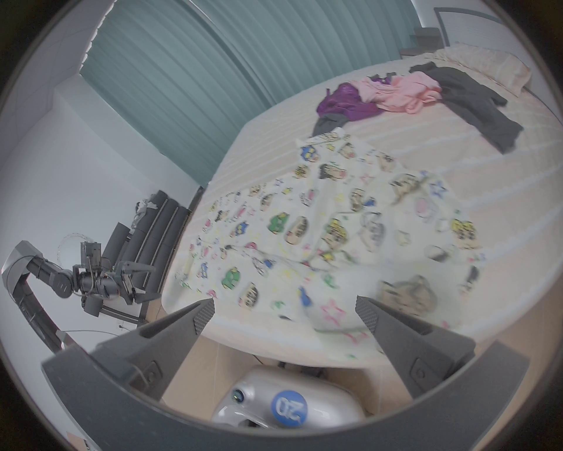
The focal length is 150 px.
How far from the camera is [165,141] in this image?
1.54 meters

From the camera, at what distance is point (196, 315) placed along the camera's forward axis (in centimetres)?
6.9

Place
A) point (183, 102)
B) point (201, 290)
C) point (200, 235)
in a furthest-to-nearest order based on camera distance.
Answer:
point (183, 102), point (200, 235), point (201, 290)

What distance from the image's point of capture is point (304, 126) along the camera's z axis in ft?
1.64

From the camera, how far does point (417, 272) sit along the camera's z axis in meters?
0.13

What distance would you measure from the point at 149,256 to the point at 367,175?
2001 millimetres

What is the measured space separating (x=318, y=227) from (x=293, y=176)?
0.17 m

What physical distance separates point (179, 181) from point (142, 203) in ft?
1.95

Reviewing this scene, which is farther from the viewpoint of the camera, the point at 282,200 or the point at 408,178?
the point at 282,200

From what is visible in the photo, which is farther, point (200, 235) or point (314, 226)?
point (200, 235)

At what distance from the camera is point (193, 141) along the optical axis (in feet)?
5.27

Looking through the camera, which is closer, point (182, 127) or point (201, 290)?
point (201, 290)

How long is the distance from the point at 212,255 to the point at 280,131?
56.8 cm

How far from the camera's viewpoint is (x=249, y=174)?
1.678 ft

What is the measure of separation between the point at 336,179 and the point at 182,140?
2132 millimetres

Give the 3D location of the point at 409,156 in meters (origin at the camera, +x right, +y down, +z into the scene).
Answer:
(0.239, -0.130, 0.216)

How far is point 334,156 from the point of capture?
11.82 inches

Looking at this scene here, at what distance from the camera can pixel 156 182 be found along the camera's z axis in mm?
1583

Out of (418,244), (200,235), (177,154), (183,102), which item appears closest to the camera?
(418,244)

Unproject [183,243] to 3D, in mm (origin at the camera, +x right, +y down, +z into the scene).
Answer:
(-389, 69, 540)

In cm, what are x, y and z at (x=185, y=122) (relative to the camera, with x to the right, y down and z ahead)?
(-111.7, -120.9, 138.7)

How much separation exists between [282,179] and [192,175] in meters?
2.26

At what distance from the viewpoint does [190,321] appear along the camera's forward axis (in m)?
0.06
